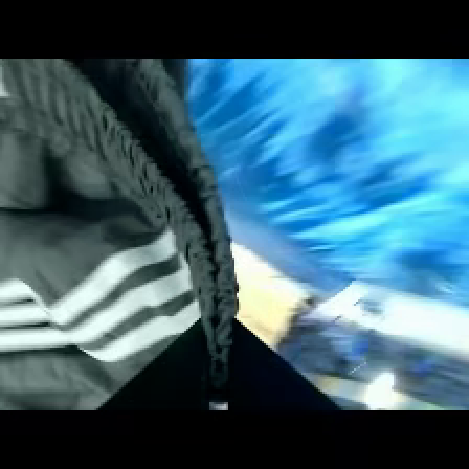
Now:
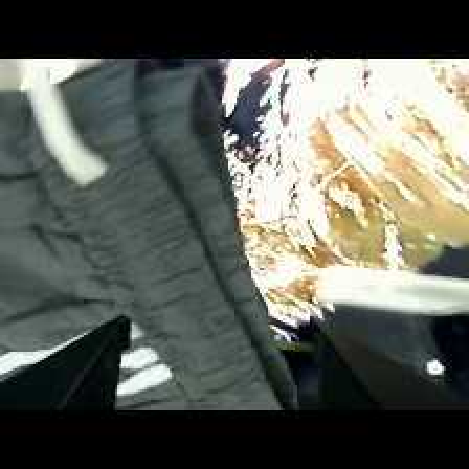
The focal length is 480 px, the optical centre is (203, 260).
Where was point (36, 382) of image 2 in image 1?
on the gripper
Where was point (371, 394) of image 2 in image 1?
on the gripper
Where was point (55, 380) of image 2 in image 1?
on the gripper
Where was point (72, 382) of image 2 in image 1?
on the gripper
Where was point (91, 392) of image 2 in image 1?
on the gripper
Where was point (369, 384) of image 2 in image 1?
on the gripper
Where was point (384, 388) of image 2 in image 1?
on the gripper
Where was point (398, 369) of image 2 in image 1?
on the gripper
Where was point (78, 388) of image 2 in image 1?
on the gripper
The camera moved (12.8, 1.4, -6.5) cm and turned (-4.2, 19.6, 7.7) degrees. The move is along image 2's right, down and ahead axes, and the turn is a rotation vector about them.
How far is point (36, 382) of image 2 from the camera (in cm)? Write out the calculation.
In image 1: it moves with the camera, so can't triangulate
Depth ≈ 11.9 cm
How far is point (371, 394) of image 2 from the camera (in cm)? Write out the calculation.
In image 1: it moves with the camera, so can't triangulate
Depth ≈ 12.4 cm
